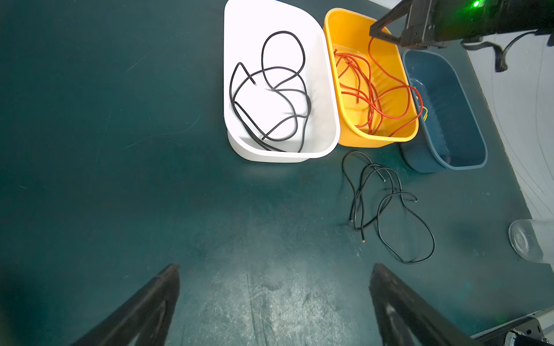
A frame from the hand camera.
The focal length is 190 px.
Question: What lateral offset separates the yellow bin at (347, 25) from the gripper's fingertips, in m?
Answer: Best guess: 0.151 metres right.

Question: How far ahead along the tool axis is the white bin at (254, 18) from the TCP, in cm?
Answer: Approximately 32.6 centimetres.

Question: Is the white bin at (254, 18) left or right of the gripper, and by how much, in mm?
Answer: From here, 26 millimetres left.

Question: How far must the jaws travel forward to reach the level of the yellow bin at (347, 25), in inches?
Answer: The yellow bin at (347, 25): 15.5 inches.

